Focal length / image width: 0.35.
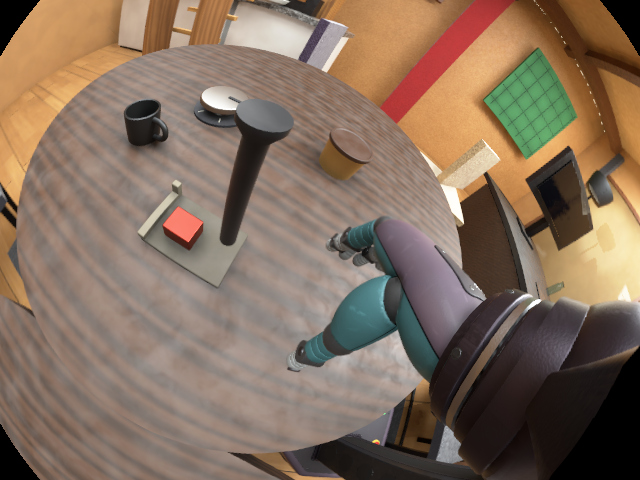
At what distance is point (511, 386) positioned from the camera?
0.098 ft

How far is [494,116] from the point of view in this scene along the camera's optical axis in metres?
2.174

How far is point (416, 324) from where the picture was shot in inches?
2.87

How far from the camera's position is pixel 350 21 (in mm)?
1878

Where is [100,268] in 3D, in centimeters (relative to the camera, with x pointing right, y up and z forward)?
(-28.3, -3.7, 18.5)

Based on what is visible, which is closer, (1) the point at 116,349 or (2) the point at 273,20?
(1) the point at 116,349

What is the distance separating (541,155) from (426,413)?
4049 millimetres

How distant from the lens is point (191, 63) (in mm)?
448

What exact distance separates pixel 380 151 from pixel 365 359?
1.897 feet

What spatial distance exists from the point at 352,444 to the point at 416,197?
805 millimetres

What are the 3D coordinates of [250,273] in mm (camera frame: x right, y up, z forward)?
(-94, -45, 290)

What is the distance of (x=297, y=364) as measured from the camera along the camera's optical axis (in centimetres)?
14.2

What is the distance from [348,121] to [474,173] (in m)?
1.467

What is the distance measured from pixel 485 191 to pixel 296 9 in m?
2.405

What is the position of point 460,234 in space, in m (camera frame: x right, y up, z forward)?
(1.370, 0.054, 1.869)

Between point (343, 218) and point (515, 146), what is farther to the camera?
point (515, 146)

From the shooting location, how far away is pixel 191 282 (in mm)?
245

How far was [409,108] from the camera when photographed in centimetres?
245.9

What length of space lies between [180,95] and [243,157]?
46.6 centimetres

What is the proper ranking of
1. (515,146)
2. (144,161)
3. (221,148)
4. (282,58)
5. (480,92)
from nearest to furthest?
(144,161), (221,148), (282,58), (480,92), (515,146)

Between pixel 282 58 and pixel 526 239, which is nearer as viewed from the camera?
pixel 282 58

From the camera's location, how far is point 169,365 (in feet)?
0.612

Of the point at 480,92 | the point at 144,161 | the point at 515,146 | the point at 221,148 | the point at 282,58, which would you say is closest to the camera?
the point at 144,161
